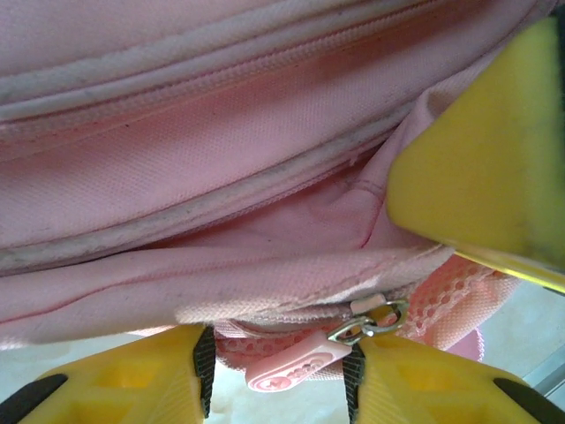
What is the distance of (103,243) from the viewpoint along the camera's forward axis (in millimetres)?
73

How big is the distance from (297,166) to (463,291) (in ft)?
0.177

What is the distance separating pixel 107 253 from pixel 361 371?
63 mm

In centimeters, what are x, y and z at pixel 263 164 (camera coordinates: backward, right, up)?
(-7.9, -0.3, 1.1)

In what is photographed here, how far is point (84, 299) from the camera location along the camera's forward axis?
0.234 ft

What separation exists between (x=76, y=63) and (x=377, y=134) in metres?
0.067

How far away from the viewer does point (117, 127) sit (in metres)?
0.071

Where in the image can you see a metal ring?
(375, 320)

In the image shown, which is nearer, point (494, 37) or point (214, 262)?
point (214, 262)

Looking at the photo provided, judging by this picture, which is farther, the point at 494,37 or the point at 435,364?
the point at 494,37

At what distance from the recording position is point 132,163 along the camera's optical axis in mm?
72

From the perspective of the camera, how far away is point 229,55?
0.069 metres

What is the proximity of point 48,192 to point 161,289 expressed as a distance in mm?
30

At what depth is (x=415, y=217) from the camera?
0.217 ft

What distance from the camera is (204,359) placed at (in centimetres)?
8.4

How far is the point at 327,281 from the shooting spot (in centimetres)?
7.1

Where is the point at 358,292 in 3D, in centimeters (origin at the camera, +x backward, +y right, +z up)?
(-7.5, 1.8, -1.7)

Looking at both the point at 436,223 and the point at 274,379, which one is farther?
the point at 274,379
